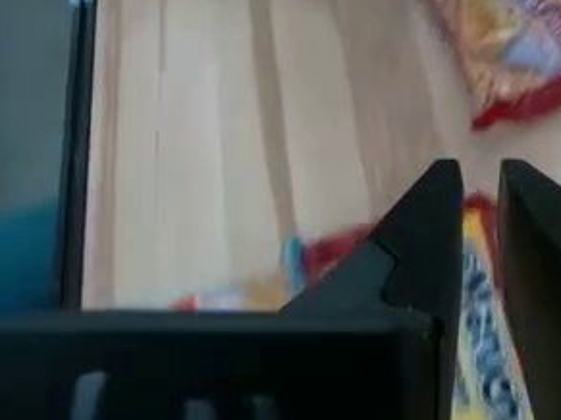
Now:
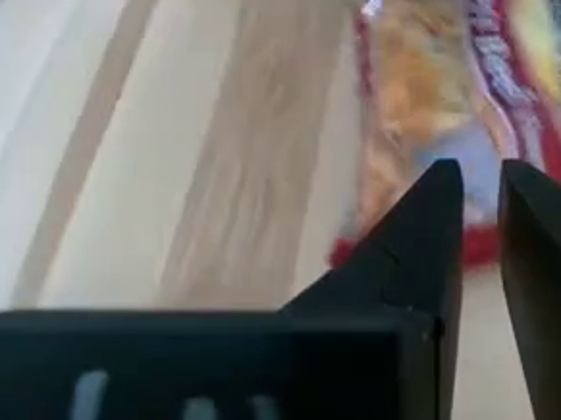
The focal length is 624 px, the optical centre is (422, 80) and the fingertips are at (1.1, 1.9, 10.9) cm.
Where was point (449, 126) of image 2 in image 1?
[511, 35]
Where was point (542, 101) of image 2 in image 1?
[557, 4]
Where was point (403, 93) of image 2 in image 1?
[477, 26]
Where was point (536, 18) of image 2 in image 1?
out of view
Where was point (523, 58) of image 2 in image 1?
out of view
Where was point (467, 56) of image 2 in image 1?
out of view
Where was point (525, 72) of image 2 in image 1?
out of view
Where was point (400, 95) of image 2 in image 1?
[475, 28]
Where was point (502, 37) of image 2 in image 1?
out of view
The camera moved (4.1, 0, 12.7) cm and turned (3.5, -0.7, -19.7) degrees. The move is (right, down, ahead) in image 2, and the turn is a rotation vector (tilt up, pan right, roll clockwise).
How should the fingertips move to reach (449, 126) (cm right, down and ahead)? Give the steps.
Same point in image 1: (511, 35)
Lens distortion: small
Without the rotation = (511, 35) rotated by (-3.5, 0.7, 19.7) degrees = (522, 106)
Shift in x = 522 − 449 = 73 px
Pixels from centre = 522 − 422 = 100 px
Depth = (focal length × move right − pixels from centre × move ahead) / shift = (624 × 4.1 − 100 × 12.7) / 73 = (2558.4 − 1270) / 73 = 1288.4 / 73 = 17.6 cm
Right of the camera = (x − centre x) × depth / focal length = (449 − 422) × 17.6 / 624 = 0.8 cm
Down from the camera = (y − centre y) × depth / focal length = (126 − 80) × 17.6 / 624 = 1.3 cm
Offset = (right, down, depth) − fingertips = (0.8, 1.3, 17.6) − (1.1, 1.9, 10.9) = (-0.3, -0.6, 6.7) cm
If I closed now, would that point be between the fingertips? no
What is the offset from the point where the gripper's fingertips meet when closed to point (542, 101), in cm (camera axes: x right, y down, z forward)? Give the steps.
Same point in image 1: (557, 4)
Lens distortion: small
Without the rotation = (557, 4) rotated by (-3.5, 0.7, 19.7) degrees = (576, 93)
Shift in x = 576 − 542 = 34 px
Pixels from centre = 576 − 422 = 154 px
Depth = (focal length × move right − pixels from centre × move ahead) / shift = (624 × 4.1 − 154 × 12.7) / 34 = (2558.4 − 1955.8) / 34 = 602.6 / 34 = 17.7 cm
Right of the camera = (x − centre x) × depth / focal length = (542 − 422) × 17.7 / 624 = 3.4 cm
Down from the camera = (y − centre y) × depth / focal length = (101 − 80) × 17.7 / 624 = 0.6 cm
Offset = (right, down, depth) − fingertips = (3.4, 0.6, 17.7) − (1.1, 1.9, 10.9) = (2.3, -1.3, 6.8) cm
If I closed now, would that point be between the fingertips? no
